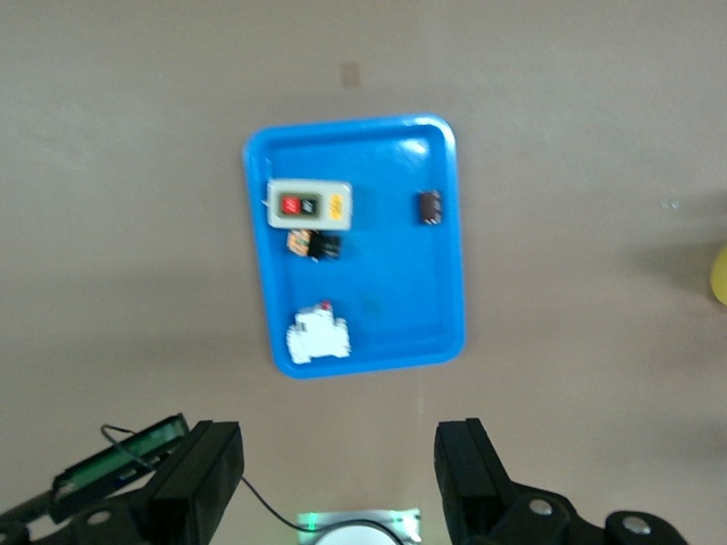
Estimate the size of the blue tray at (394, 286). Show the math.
True span ~ 32.9 cm
Edge pixels: (346, 122), (369, 370)
Span in pixels = sqrt((369 - 346)**2 + (370 - 122)**2) = 249 px
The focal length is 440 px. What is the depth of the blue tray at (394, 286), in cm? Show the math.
Distance = focal length * true span / span in pixels = 440 * 32.9 / 249 = 58.1 cm
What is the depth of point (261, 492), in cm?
67.6
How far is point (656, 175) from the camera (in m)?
0.609
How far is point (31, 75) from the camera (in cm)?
53.1
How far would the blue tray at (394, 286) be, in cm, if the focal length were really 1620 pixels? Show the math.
Distance = focal length * true span / span in pixels = 1620 * 32.9 / 249 = 214.0 cm
